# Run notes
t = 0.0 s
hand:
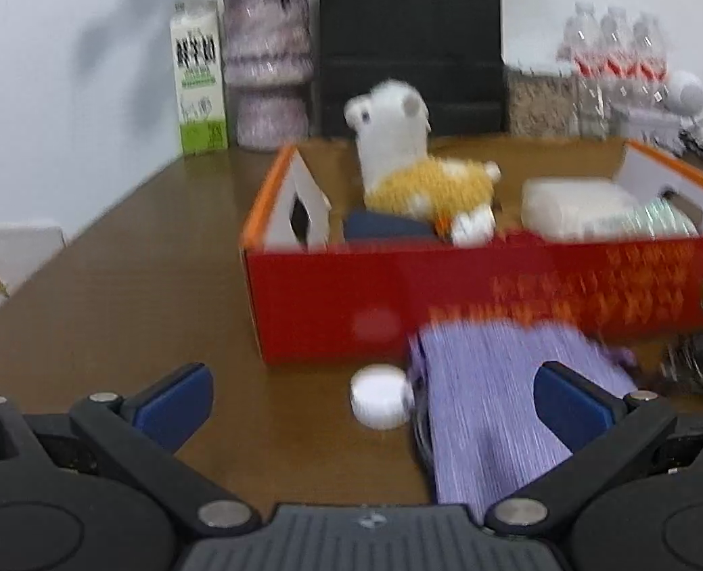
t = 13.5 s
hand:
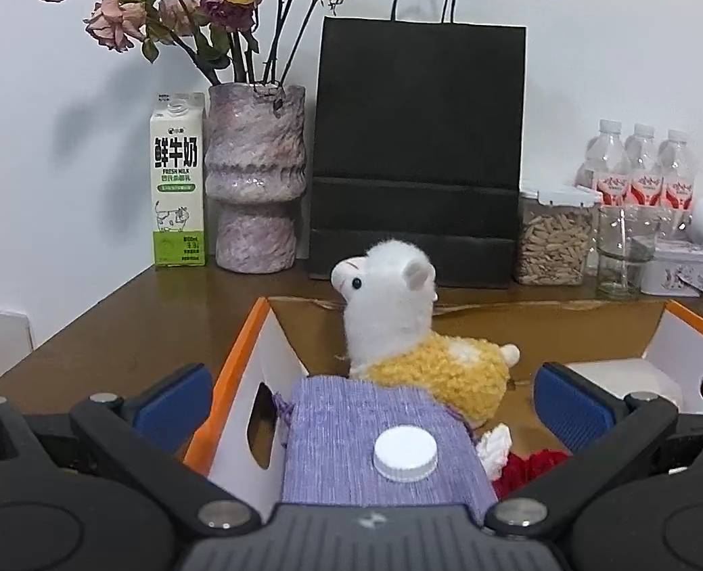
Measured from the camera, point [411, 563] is 5 cm away.
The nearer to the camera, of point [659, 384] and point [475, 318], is point [659, 384].
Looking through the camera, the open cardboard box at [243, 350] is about 28 cm away.
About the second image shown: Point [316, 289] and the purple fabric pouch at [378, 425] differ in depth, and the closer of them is the purple fabric pouch at [378, 425].
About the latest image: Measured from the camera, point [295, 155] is 62 cm away.
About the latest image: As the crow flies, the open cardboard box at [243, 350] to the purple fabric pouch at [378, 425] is 9 cm.
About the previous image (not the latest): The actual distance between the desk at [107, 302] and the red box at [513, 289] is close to 28 cm.
